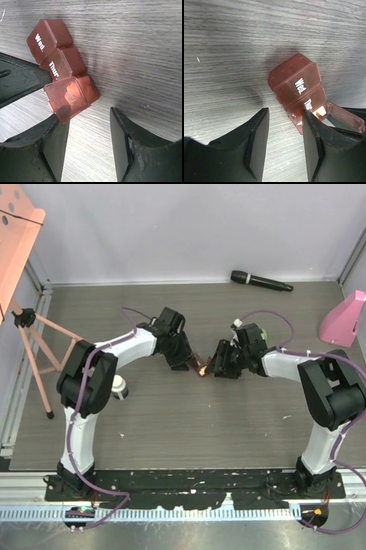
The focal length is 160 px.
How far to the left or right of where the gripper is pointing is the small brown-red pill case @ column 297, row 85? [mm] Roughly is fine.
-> Right 11 mm
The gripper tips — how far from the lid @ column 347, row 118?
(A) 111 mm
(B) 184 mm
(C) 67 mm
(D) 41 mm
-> C
